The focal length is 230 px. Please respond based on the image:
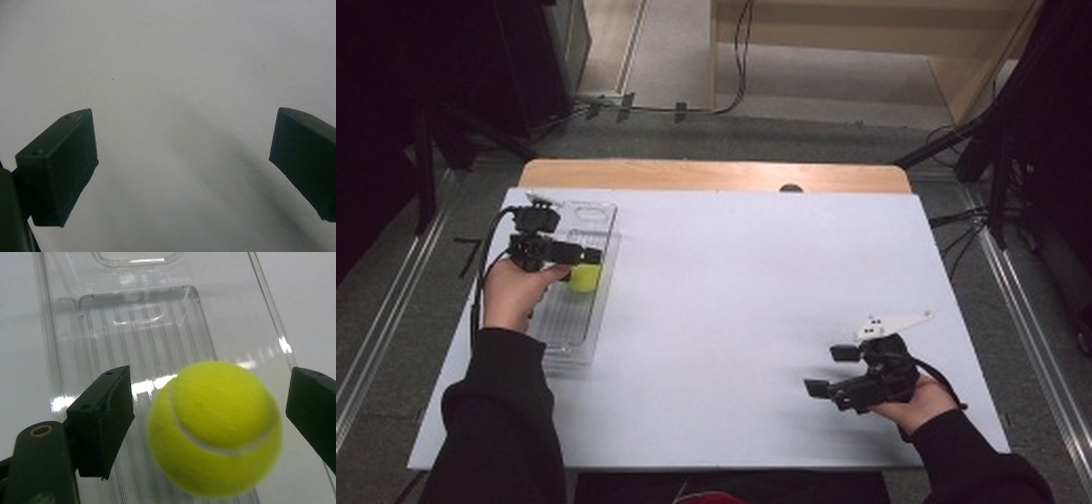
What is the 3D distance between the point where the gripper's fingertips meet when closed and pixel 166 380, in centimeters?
6.1

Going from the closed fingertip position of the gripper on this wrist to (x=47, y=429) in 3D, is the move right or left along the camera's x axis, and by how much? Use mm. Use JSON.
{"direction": "left", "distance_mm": 56}

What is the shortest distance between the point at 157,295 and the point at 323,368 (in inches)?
6.11

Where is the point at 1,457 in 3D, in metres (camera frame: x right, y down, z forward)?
(-0.102, 0.049, 0.147)

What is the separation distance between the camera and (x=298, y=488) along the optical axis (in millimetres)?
160

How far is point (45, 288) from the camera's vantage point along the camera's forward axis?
17.7 cm

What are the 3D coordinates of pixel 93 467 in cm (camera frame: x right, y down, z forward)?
(-2.4, 2.9, 7.6)

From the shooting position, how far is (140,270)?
0.189 metres

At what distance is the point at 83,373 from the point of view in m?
0.165

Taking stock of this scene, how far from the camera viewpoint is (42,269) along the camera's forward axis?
181 mm

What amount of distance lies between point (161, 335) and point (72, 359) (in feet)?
0.219

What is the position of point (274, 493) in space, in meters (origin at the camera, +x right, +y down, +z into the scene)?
(0.077, 0.083, 0.158)

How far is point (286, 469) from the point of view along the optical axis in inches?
6.41

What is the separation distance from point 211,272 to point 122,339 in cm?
9.9

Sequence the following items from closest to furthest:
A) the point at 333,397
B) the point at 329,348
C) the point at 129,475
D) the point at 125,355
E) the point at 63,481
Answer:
the point at 63,481
the point at 333,397
the point at 129,475
the point at 125,355
the point at 329,348

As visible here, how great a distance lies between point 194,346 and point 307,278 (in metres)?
0.137

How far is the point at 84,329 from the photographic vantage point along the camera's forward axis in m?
0.173

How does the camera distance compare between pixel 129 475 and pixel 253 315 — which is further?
pixel 253 315

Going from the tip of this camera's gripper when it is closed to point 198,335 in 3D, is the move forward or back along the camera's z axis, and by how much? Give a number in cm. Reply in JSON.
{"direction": "forward", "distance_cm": 7.0}

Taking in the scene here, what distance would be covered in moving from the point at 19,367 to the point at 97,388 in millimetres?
109

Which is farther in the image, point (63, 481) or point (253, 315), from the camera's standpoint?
point (253, 315)

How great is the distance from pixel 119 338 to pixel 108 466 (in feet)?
0.371

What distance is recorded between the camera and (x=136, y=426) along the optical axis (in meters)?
0.158

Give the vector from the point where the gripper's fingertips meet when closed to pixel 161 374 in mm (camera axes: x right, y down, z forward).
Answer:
(-24, -9, 59)

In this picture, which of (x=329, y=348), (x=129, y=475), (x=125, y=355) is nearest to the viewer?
(x=129, y=475)

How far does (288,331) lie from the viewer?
192mm
